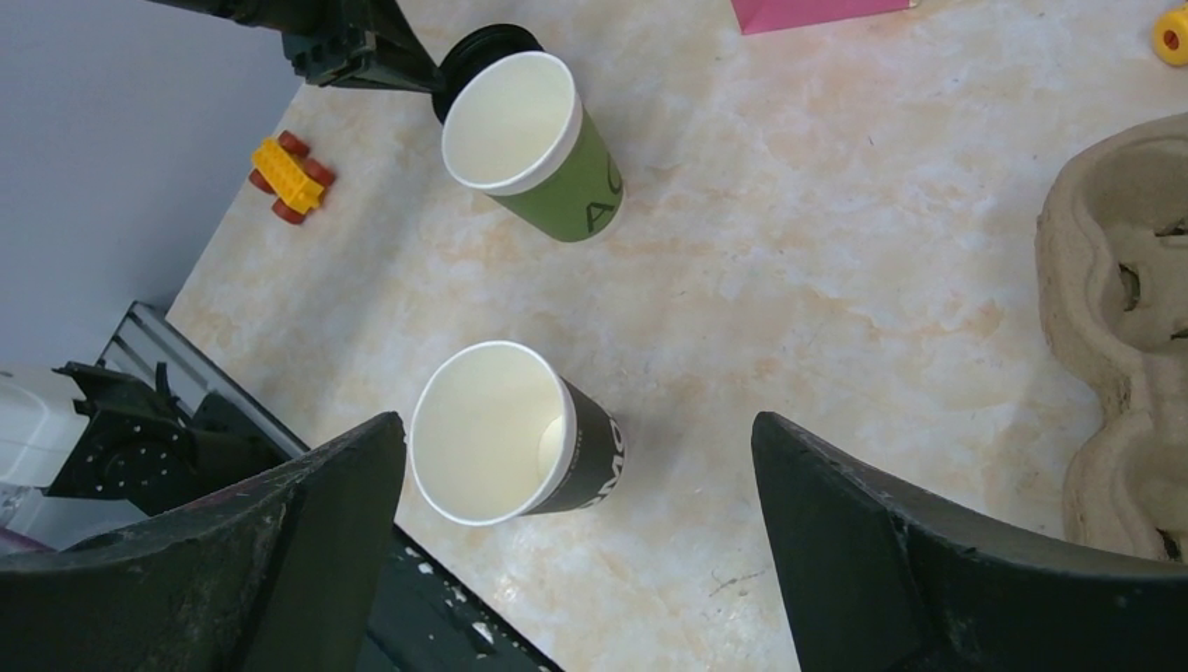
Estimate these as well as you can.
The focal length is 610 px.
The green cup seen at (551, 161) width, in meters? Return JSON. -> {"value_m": 0.080}
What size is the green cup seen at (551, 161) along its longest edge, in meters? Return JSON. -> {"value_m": 0.116}
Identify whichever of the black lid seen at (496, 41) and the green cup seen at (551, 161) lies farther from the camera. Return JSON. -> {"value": "black lid"}
